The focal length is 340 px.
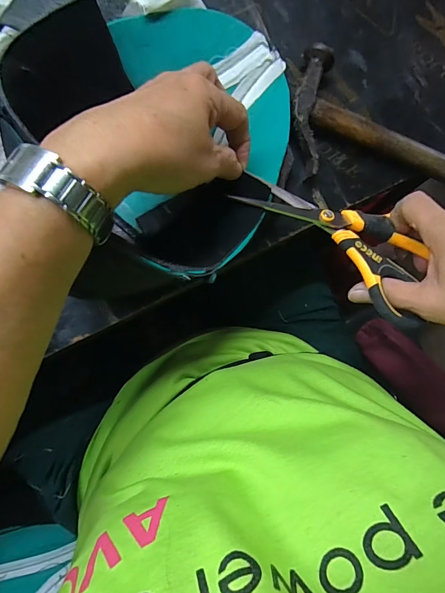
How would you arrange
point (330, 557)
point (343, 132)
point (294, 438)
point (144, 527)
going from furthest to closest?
point (343, 132) > point (294, 438) > point (144, 527) > point (330, 557)

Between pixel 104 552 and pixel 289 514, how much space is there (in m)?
0.10

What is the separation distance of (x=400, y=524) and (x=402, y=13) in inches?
17.52

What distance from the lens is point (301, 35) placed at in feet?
1.08

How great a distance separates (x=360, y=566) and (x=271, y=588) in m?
0.04

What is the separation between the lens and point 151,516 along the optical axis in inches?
7.43

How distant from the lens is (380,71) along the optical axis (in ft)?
1.11

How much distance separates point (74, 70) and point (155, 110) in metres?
0.10

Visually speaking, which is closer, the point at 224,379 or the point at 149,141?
the point at 149,141

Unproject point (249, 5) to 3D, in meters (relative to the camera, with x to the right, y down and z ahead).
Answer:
(0.025, -0.274, 0.321)

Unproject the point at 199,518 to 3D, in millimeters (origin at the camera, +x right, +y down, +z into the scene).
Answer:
(-12, 113, 178)

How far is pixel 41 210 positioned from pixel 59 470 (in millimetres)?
332

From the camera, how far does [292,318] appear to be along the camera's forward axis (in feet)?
1.35

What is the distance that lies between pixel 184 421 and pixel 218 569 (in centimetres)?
12.0

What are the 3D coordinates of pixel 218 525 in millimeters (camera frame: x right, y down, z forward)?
(-2, 113, 171)

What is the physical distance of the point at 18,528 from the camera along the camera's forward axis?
47.5 cm

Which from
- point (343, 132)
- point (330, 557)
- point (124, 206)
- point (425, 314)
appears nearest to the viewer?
point (330, 557)

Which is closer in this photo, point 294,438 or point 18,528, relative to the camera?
point 294,438

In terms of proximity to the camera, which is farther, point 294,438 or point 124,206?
point 124,206

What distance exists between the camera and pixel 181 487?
203 millimetres

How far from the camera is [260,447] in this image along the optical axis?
21.1 cm

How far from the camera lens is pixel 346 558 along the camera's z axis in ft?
0.52

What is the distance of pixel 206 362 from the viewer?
1.124 feet
